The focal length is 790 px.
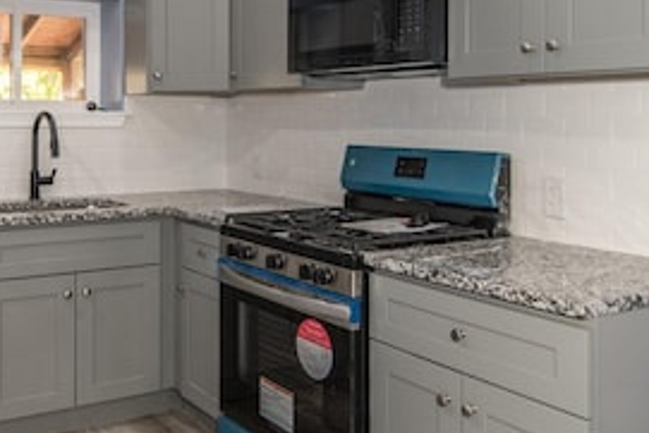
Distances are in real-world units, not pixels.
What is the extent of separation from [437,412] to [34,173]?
223 cm

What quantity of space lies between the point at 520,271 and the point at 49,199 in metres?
2.37

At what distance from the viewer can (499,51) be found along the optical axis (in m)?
2.40

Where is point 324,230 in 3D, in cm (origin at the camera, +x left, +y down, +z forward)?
(1, 4, 277)

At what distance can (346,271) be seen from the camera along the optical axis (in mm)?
2419

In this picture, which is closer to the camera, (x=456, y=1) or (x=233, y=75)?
(x=456, y=1)

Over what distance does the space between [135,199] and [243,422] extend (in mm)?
1347

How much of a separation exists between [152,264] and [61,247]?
17.2 inches

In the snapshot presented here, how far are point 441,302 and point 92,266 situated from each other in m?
1.68

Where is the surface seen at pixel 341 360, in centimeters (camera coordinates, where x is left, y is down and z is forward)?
(-4, 42, 247)

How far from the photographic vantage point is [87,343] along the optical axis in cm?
332

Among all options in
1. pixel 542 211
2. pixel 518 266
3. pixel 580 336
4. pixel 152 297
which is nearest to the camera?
pixel 580 336

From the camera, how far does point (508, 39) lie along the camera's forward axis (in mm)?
2370

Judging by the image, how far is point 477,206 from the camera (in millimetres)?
2800

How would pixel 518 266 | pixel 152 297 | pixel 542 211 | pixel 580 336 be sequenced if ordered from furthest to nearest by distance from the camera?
pixel 152 297 > pixel 542 211 > pixel 518 266 > pixel 580 336

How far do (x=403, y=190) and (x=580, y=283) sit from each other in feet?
3.56

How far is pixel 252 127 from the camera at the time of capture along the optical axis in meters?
4.12

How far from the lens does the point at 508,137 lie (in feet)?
9.27

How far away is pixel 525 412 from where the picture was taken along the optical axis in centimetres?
203

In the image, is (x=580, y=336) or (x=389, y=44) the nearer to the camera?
(x=580, y=336)

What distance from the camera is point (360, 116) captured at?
344 cm

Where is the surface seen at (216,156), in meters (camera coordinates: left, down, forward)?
(0.60, -0.33, 4.32)

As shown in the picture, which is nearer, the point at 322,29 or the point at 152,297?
the point at 322,29
